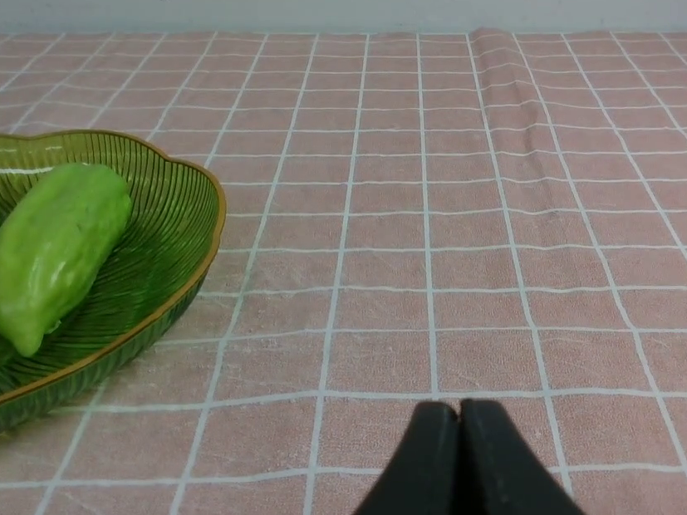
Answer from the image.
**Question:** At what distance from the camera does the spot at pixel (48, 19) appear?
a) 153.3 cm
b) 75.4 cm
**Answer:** b)

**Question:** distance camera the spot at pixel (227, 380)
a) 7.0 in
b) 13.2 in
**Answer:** b)

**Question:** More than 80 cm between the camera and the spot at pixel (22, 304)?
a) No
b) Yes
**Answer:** a)

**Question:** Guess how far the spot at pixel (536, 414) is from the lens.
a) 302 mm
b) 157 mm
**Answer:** a)

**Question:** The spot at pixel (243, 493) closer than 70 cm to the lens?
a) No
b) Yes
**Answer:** b)

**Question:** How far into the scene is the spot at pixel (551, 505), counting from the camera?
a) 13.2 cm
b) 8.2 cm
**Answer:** b)

